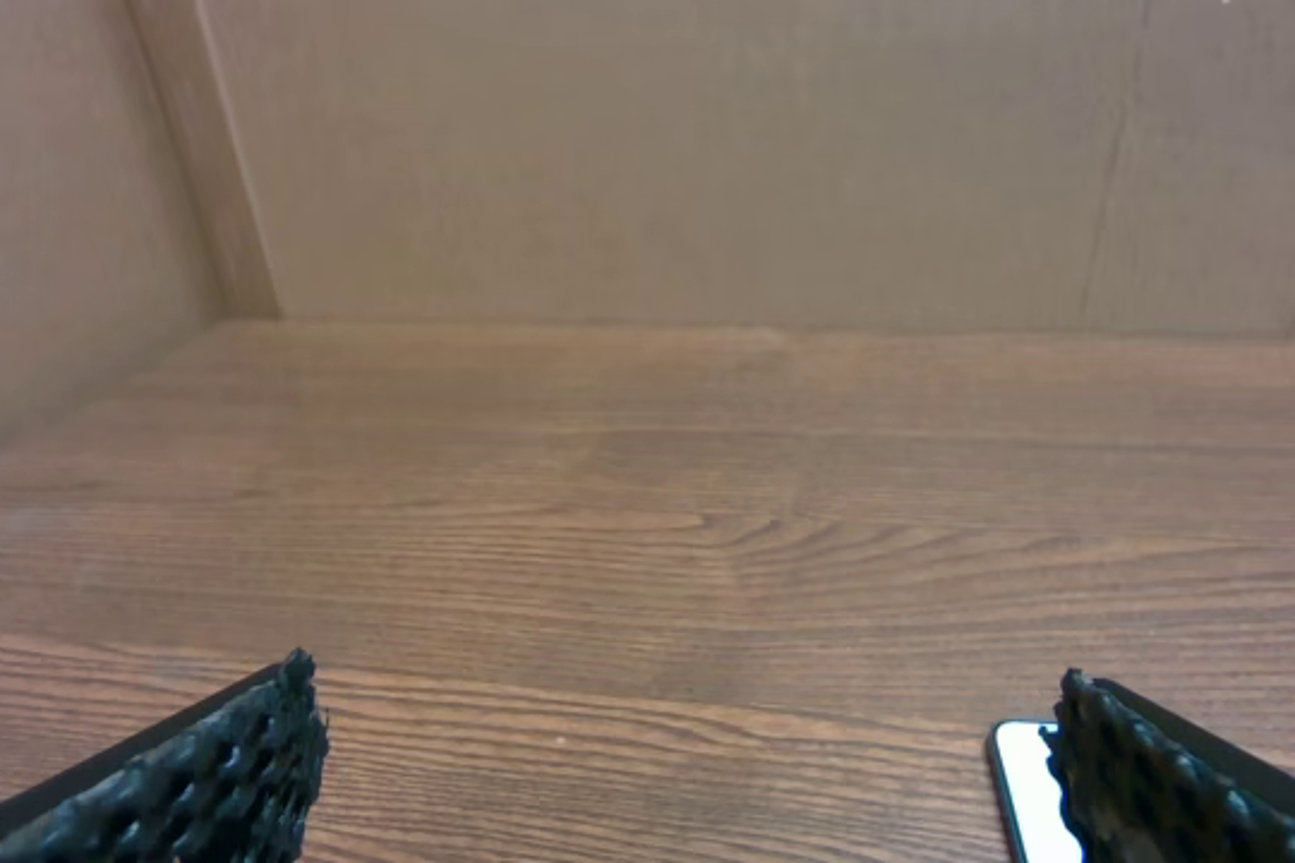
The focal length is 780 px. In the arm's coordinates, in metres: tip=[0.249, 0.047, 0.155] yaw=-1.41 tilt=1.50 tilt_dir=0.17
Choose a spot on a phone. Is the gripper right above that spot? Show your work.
Phone: at (1041, 825)
Where the gripper would land: below the image
Gap right in the image ≈ 0.107 m
Gap up in the image ≈ 0.088 m
Image right, in the arm's axes = (cos(yaw), sin(yaw)) = (cos(-1.41), sin(-1.41)) = (0.160, -0.987)
Image up, in the arm's axes = (-sin(yaw), cos(yaw)) = (0.987, 0.160)
Move = gap right * image right + gap up * image up = 0.107 * (0.160, -0.987) + 0.088 * (0.987, 0.160) = (0.104, -0.092) m
Target = tip + move = (0.249, 0.047) + (0.104, -0.092) = (0.353, -0.045) m
Length of the move = sqrt(0.104^2 + (-0.092)^2) = 0.139 m
Lined up (within 0.02 m)? 0.139 >= 0.02, so no
